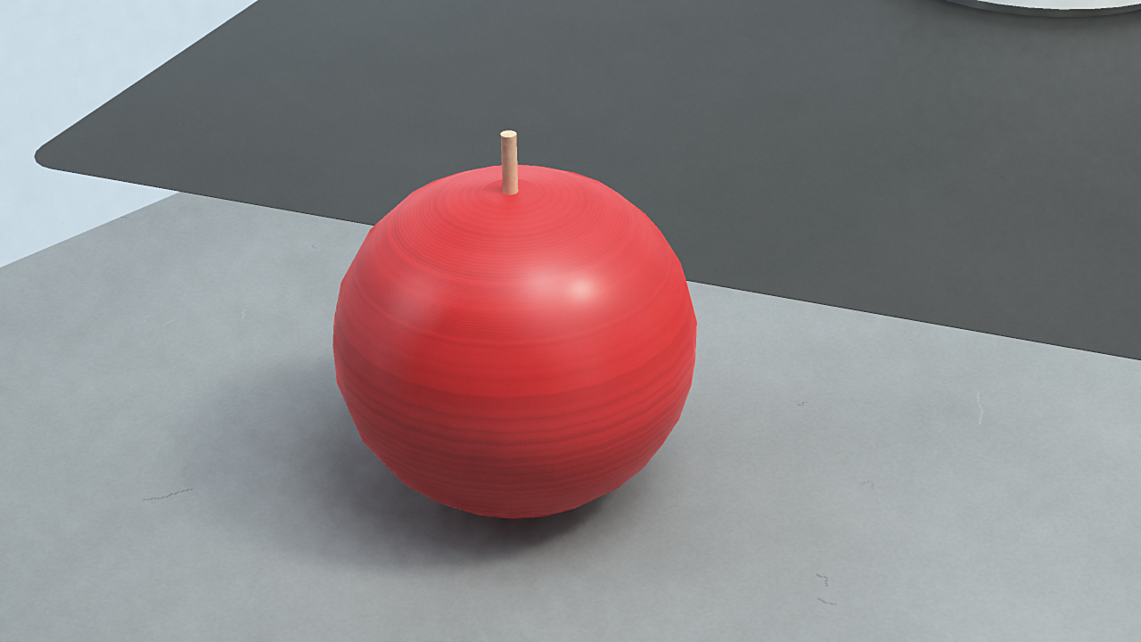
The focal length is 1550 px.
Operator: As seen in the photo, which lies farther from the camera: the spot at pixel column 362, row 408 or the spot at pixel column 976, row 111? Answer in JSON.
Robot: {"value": "spot at pixel column 976, row 111"}
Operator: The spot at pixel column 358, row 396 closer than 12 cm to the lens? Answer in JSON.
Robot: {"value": false}
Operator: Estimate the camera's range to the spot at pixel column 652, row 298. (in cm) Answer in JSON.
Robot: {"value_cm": 24.6}
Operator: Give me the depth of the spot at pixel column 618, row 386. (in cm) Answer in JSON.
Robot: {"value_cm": 24.1}
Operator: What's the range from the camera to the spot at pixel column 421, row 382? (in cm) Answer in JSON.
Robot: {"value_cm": 23.9}
